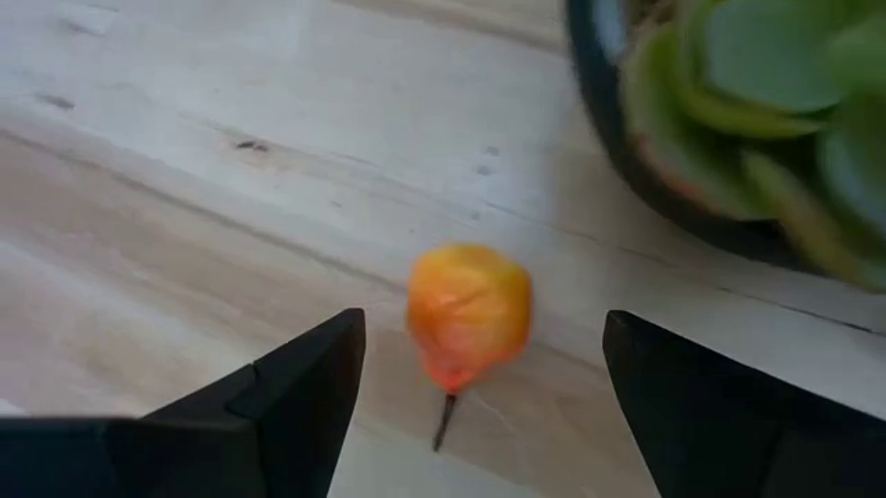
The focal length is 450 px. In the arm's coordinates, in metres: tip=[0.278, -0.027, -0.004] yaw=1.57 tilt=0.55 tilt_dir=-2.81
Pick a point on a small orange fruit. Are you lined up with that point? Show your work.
Small orange fruit: at (469, 314)
Spot straight below the gripper: (489, 328)
Error right in the picture ≈ -0.002 m
Error up in the picture ≈ 0.003 m
Picture right, in the arm's axes = (cos(yaw), sin(yaw)) = (cos(1.57), sin(1.57)) = (0.001, 1.000)
Picture up, in the arm's axes = (-sin(yaw), cos(yaw)) = (-1.000, 0.001)
Move = error right × picture right + error up × picture up = -0.002 × (0.001, 1.000) + 0.003 × (-1.000, 0.001) = (-0.003, -0.002) m
New position = tip + move = (0.278, -0.027) + (-0.003, -0.002) = (0.275, -0.029) m
Distance to move = √((-0.003)² + (-0.002)²) = 0.004 m
Lined up (within 0.02 m)? 0.004 < 0.02, so yes
